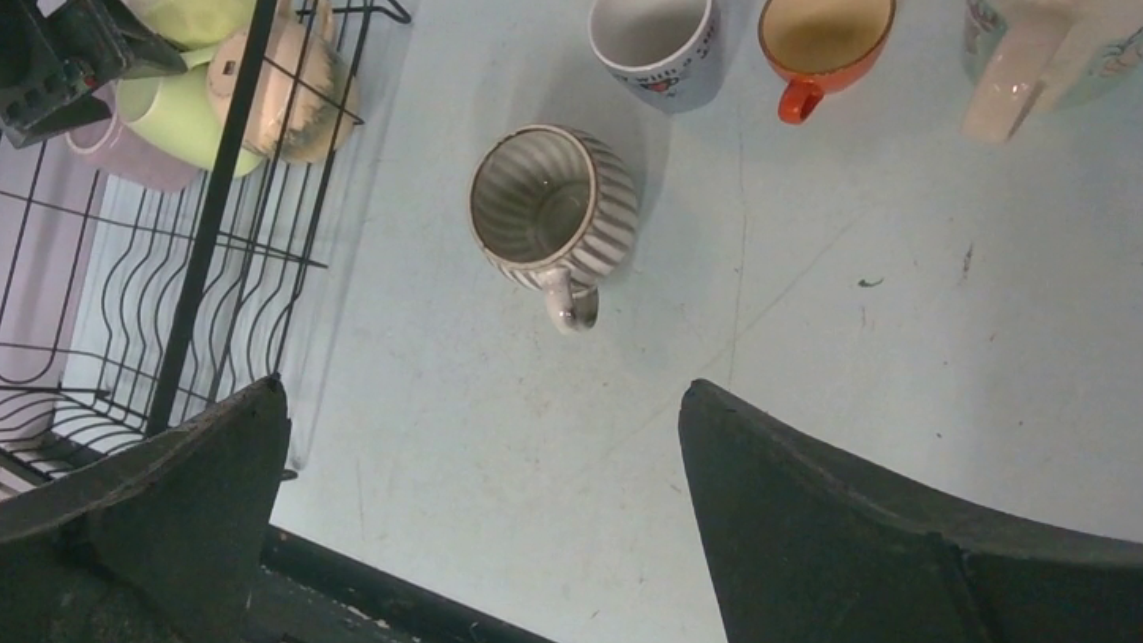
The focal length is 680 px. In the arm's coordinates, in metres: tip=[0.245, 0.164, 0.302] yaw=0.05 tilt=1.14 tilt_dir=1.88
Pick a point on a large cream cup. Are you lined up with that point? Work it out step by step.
Large cream cup: pixel (1063, 5)
Going straight down, the gripper lands at: (731, 420)
Gap right in the image: about 0.150 m
Gap up in the image: about 0.147 m
Image right, in the arm's axes = (cos(yaw), sin(yaw)) = (cos(0.05), sin(0.05)) = (0.999, 0.050)
Image up, in the arm's axes = (-sin(yaw), cos(yaw)) = (-0.050, 0.999)
Move = gap right * image right + gap up * image up = 0.150 * (0.999, 0.050) + 0.147 * (-0.050, 0.999) = (0.142, 0.154) m
New position = tip + move = (0.245, 0.164) + (0.142, 0.154) = (0.387, 0.318) m
Length of the move = sqrt(0.142^2 + 0.154^2) = 0.209 m
Lined up (within 0.02 m)? 0.209 >= 0.02, so no
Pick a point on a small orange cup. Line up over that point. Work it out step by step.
Small orange cup: pixel (826, 21)
Going straight down, the gripper lands at: (731, 420)
Gap right in the image: about 0.072 m
Gap up in the image: about 0.217 m
Image right, in the arm's axes = (cos(yaw), sin(yaw)) = (cos(0.05), sin(0.05)) = (0.999, 0.050)
Image up, in the arm's axes = (-sin(yaw), cos(yaw)) = (-0.050, 0.999)
Move = gap right * image right + gap up * image up = 0.072 * (0.999, 0.050) + 0.217 * (-0.050, 0.999) = (0.061, 0.220) m
New position = tip + move = (0.245, 0.164) + (0.061, 0.220) = (0.306, 0.384) m
Length of the move = sqrt(0.061^2 + 0.220^2) = 0.228 m
Lined up to begin with (within 0.02 m)? 0.228 >= 0.02, so no
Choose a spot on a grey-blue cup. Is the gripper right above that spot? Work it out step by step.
Grey-blue cup: pixel (655, 21)
Going straight down, the gripper lands at: (731, 420)
Gap right in the image: about -0.016 m
Gap up in the image: about 0.229 m
Image right, in the arm's axes = (cos(yaw), sin(yaw)) = (cos(0.05), sin(0.05)) = (0.999, 0.050)
Image up, in the arm's axes = (-sin(yaw), cos(yaw)) = (-0.050, 0.999)
Move = gap right * image right + gap up * image up = -0.016 * (0.999, 0.050) + 0.229 * (-0.050, 0.999) = (-0.027, 0.228) m
New position = tip + move = (0.245, 0.164) + (-0.027, 0.228) = (0.218, 0.392) m
Length of the move = sqrt((-0.027)^2 + 0.228^2) = 0.230 m
Lined up (within 0.02 m)? 0.230 >= 0.02, so no
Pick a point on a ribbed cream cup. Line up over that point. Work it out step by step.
Ribbed cream cup: pixel (554, 210)
Going straight down, the gripper lands at: (731, 420)
Gap right in the image: about -0.107 m
Gap up in the image: about 0.145 m
Image right, in the arm's axes = (cos(yaw), sin(yaw)) = (cos(0.05), sin(0.05)) = (0.999, 0.050)
Image up, in the arm's axes = (-sin(yaw), cos(yaw)) = (-0.050, 0.999)
Move = gap right * image right + gap up * image up = -0.107 * (0.999, 0.050) + 0.145 * (-0.050, 0.999) = (-0.114, 0.140) m
New position = tip + move = (0.245, 0.164) + (-0.114, 0.140) = (0.131, 0.304) m
Length of the move = sqrt((-0.114)^2 + 0.140^2) = 0.181 m
Lined up to begin with (within 0.02 m)? 0.181 >= 0.02, so no
